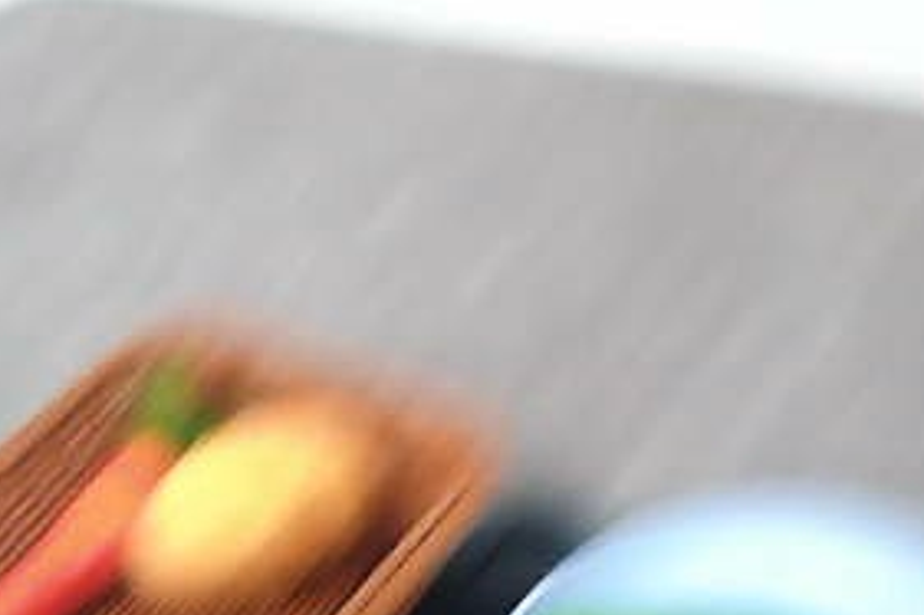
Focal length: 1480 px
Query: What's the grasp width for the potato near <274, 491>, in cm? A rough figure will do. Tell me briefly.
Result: Around 6 cm, I'd say.
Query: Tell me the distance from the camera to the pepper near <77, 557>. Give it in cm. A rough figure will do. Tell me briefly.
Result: Depth: 56 cm.
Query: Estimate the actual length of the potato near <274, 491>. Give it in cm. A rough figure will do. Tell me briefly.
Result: Looks like 11 cm.
